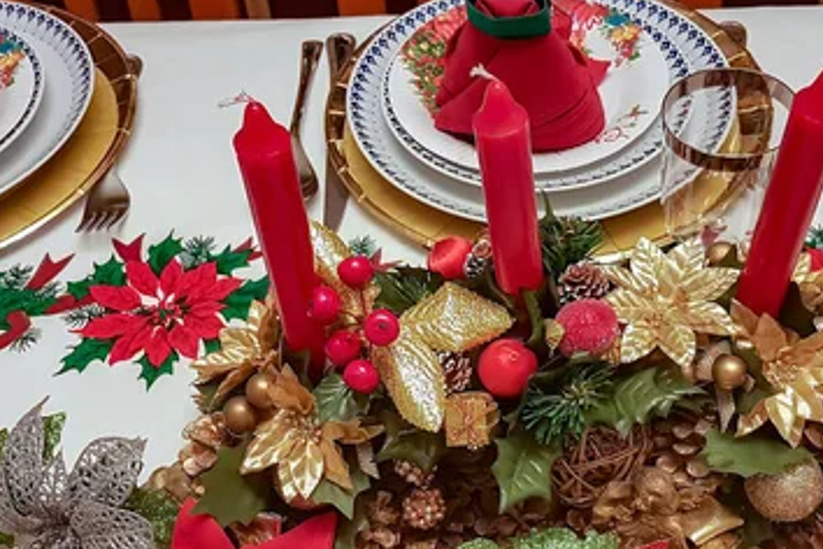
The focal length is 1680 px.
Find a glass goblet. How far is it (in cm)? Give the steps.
Location: (719, 152)
Edges: (698, 238), (740, 68)
Size in pixels = √((740 − 698)² + (238 − 68)²) = 175 px
Actual size ≈ 10.1 cm
Distance = focal length × actual size ÷ size in pixels = 1680 × 10.1 ÷ 175 = 97.0 cm
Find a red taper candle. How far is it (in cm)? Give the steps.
Location: (280, 224)
Edges: (252, 101), (312, 361)
Size in pixels = √((312 − 252)² + (361 − 101)²) = 267 px
Actual size ≈ 13.5 cm
Distance = focal length × actual size ÷ size in pixels = 1680 × 13.5 ÷ 267 = 84.9 cm
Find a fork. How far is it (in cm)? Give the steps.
Location: (108, 191)
Edges: (98, 229), (140, 59)
Size in pixels = √((140 − 98)² + (229 − 59)²) = 175 px
Actual size ≈ 11.7 cm
Distance = focal length × actual size ÷ size in pixels = 1680 × 11.7 ÷ 175 = 112.3 cm
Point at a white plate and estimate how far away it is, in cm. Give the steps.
Location: (552, 166)
Edges: (387, 108), (668, 84)
Size in pixels = √((668 − 387)² + (108 − 84)²) = 282 px
Actual size ≈ 18.9 cm
Distance = focal length × actual size ÷ size in pixels = 1680 × 18.9 ÷ 282 = 112.6 cm
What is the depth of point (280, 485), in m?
0.887
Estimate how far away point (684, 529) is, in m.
0.906
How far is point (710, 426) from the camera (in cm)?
89.9
